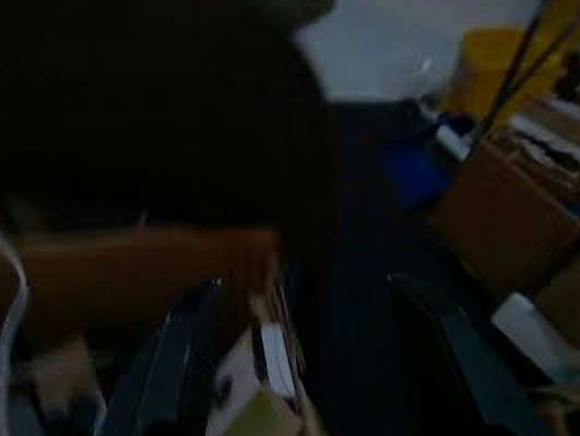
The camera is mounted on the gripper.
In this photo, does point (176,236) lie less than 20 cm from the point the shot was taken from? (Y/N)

N

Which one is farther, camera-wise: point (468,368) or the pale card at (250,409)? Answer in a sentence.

My answer is the pale card at (250,409).

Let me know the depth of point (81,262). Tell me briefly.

33.8 cm from the camera.

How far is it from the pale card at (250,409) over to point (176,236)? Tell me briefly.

Close to 14.0 cm.

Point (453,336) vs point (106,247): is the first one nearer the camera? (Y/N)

Y

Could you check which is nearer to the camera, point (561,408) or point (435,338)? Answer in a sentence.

Point (435,338) is nearer.

